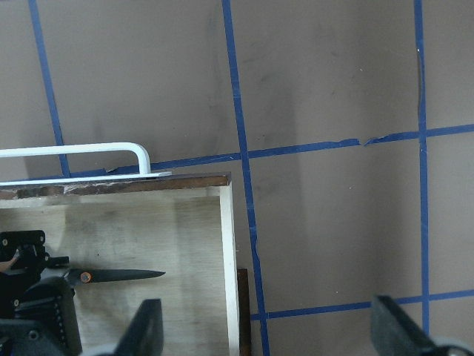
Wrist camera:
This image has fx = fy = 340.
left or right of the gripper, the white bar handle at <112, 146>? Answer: left
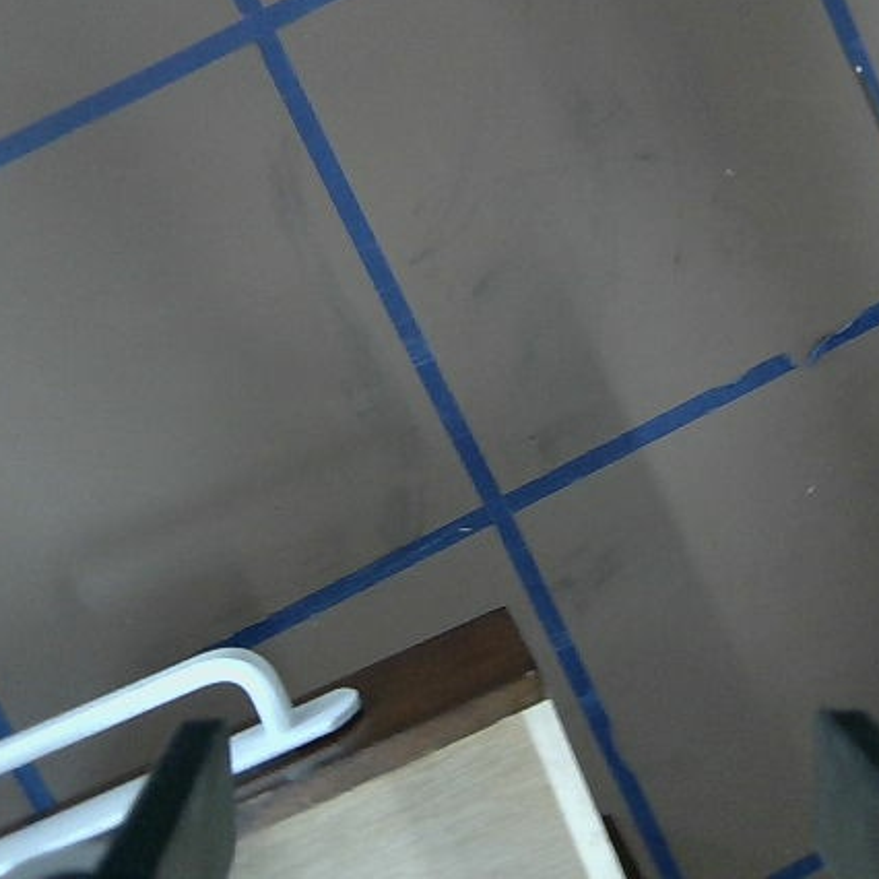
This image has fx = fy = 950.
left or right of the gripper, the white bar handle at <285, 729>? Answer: left
